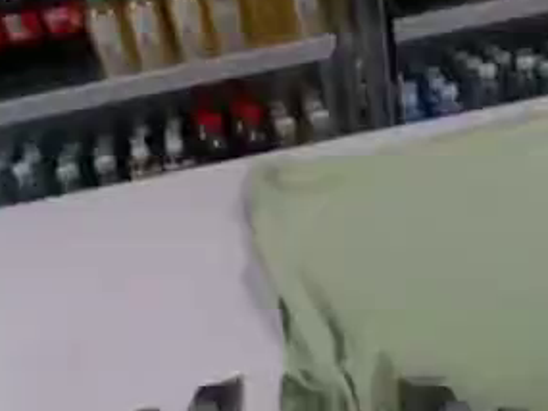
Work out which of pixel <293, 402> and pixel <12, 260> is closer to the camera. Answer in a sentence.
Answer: Of pixel <293, 402> and pixel <12, 260>, nearest the camera position is pixel <293, 402>.
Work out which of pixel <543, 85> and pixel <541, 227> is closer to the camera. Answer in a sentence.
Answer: Of pixel <543, 85> and pixel <541, 227>, nearest the camera position is pixel <541, 227>.
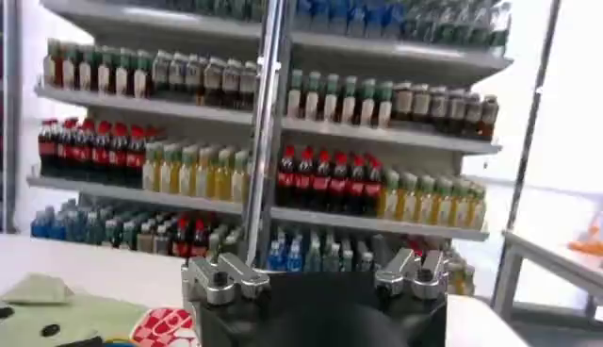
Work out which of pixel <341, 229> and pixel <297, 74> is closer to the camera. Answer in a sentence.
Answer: Of pixel <341, 229> and pixel <297, 74>, nearest the camera position is pixel <297, 74>.
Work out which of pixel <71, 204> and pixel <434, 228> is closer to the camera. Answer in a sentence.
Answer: Of pixel <71, 204> and pixel <434, 228>, nearest the camera position is pixel <434, 228>.
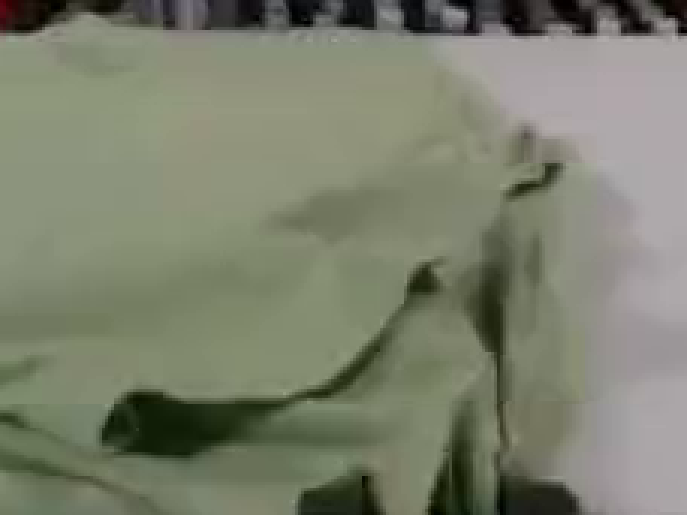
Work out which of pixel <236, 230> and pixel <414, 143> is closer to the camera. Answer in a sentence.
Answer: Of pixel <236, 230> and pixel <414, 143>, nearest the camera position is pixel <236, 230>.
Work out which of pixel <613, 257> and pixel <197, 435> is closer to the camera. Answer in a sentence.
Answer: Of pixel <613, 257> and pixel <197, 435>, nearest the camera position is pixel <197, 435>.
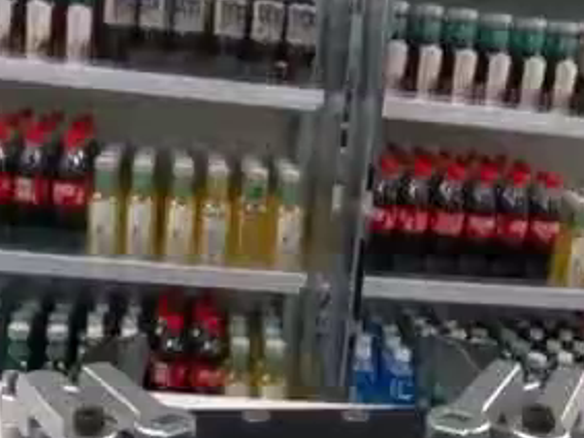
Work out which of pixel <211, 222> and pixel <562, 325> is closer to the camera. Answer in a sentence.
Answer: Of pixel <211, 222> and pixel <562, 325>, nearest the camera position is pixel <211, 222>.
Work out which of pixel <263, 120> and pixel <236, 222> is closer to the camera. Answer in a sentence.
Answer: Of pixel <263, 120> and pixel <236, 222>, nearest the camera position is pixel <236, 222>.
